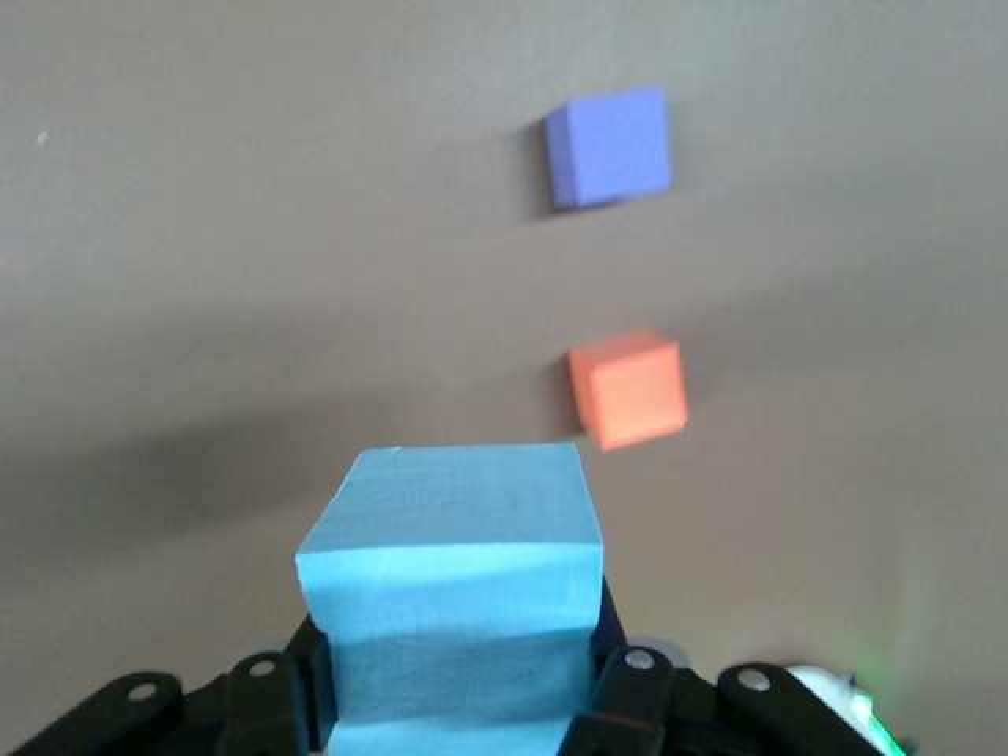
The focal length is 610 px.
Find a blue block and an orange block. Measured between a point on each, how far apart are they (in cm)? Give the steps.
Blue block: pixel (607, 142), depth ≈ 36.3 cm
Orange block: pixel (627, 377), depth ≈ 41.2 cm
Gap across the image ≈ 14.2 cm
Depth gap = 41.2 - 36.3 = 4.9 cm
Straight-line distance = √(gap across the image² + depth gap²) = √(14.2² + 4.9²) = 15.0 cm
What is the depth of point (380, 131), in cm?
40.1
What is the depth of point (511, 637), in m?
0.12
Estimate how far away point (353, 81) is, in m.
0.39
